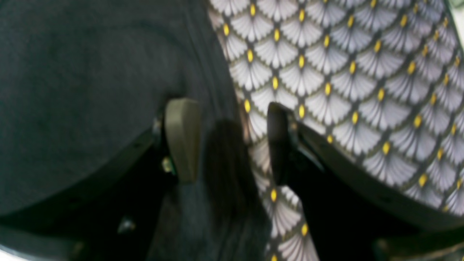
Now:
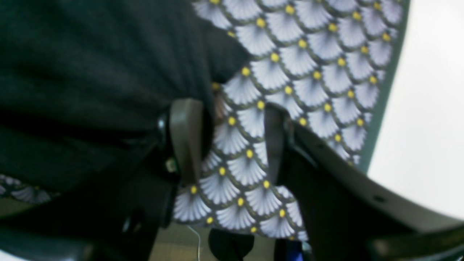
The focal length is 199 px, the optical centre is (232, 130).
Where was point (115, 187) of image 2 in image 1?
on the gripper
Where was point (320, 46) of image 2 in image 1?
out of view
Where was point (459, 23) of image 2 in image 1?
out of view
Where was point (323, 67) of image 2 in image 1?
out of view
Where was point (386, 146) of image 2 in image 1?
out of view
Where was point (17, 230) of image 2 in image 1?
on the gripper
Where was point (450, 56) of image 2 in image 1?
out of view
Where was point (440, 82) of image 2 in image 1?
out of view
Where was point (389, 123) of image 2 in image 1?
out of view
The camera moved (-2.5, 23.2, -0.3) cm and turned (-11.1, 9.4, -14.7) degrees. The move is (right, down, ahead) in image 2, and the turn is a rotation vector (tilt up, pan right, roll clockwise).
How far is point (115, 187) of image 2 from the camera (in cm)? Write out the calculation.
Same point in image 1: it moves with the camera, so can't triangulate
Depth ≈ 6.0 cm
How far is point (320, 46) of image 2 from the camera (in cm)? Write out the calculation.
Same point in image 1: out of view, so can't triangulate
Depth ≈ 16.6 cm
